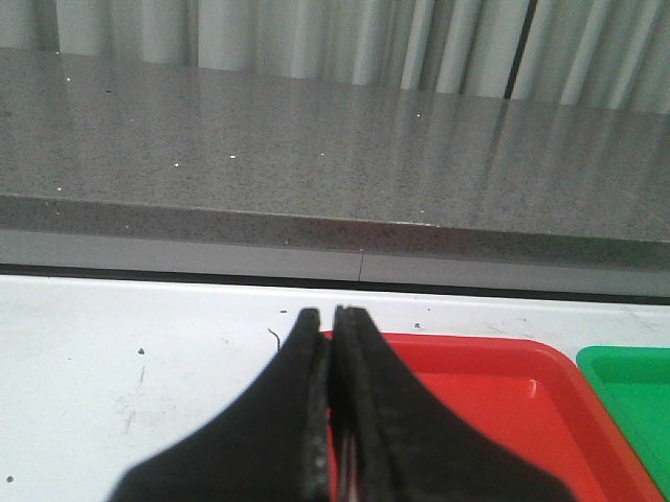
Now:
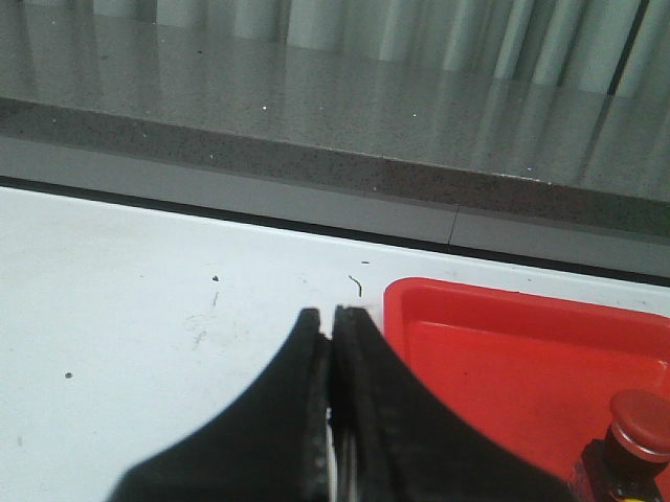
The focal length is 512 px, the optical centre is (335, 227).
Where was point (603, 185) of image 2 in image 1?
[484, 221]
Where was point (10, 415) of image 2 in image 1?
out of view
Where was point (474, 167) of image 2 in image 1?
[373, 216]
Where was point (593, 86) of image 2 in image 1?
[491, 88]
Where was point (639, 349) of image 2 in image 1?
[514, 372]
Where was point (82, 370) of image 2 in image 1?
[21, 471]
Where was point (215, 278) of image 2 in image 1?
[140, 351]
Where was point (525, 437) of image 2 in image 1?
hidden
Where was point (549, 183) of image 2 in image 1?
[437, 226]
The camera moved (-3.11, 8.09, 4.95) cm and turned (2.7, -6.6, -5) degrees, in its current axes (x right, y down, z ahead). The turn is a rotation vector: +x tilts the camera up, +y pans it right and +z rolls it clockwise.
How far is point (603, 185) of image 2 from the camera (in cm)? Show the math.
In image 1: (484, 221)
Lens distortion: small
Corrected for the turn = (484, 221) rotated by (-2.7, 6.6, 5) degrees = (550, 262)
Parallax in y = 262 - 185 = 77 px
Pixels from centre = 262 - 227 = 35 px
Depth = (focal length × move down - pixels from centre × move ahead) / parallax = (512 × 8.09 - 35 × 4.95) / 77 = (4142.08 - 173.25) / 77 = 3968.83 / 77 = 51.5 cm
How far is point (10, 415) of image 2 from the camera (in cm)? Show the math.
In image 1: out of view, so can't triangulate
Depth by eye ≈ 29.5 cm
